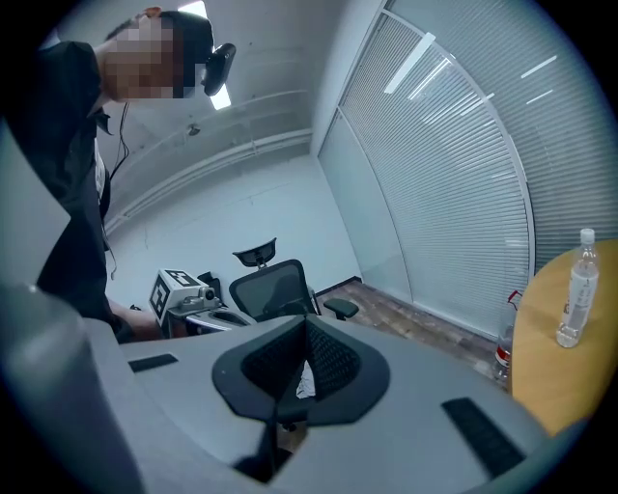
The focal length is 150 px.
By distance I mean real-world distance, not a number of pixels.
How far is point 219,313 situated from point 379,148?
1603 mm

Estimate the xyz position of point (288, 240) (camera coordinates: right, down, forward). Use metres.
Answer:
(-0.357, -0.089, 2.591)

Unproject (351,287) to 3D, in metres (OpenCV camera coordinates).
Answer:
(0.793, 0.766, 2.572)

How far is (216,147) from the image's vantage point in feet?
7.03

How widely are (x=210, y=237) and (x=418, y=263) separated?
3.16 meters

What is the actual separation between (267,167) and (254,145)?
52.2 cm

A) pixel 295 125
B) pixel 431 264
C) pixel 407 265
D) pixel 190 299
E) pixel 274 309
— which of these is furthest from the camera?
pixel 295 125

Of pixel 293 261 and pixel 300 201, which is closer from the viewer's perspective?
pixel 293 261

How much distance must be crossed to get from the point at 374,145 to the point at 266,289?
62.64 inches

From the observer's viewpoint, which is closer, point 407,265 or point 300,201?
point 407,265

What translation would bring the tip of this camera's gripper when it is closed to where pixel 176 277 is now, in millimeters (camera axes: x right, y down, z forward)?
(-210, -1, 82)

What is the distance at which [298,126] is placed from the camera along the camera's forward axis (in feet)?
7.66

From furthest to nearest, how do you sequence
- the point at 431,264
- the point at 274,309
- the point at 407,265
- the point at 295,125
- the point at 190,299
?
the point at 295,125, the point at 407,265, the point at 431,264, the point at 274,309, the point at 190,299

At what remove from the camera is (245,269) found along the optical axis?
251.7 centimetres

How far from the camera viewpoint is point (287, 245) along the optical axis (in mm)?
2591

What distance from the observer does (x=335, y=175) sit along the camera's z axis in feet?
7.13

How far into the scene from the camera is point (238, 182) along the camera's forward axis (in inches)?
98.54

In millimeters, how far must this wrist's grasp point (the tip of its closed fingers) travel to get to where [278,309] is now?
929

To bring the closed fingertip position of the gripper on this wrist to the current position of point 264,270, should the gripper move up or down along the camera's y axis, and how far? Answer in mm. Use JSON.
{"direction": "down", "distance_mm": 126}

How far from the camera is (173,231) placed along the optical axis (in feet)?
7.73

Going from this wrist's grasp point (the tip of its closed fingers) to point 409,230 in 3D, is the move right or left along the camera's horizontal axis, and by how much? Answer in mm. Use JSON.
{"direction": "right", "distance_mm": 936}

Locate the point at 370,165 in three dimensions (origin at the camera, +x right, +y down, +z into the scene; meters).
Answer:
(0.651, -0.841, 1.340)

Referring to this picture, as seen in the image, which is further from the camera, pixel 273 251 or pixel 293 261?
pixel 273 251

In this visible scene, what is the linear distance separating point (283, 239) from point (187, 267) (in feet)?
6.65

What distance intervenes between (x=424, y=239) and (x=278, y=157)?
9.043 feet

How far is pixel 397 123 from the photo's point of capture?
2.710 ft

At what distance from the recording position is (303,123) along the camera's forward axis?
2260 mm
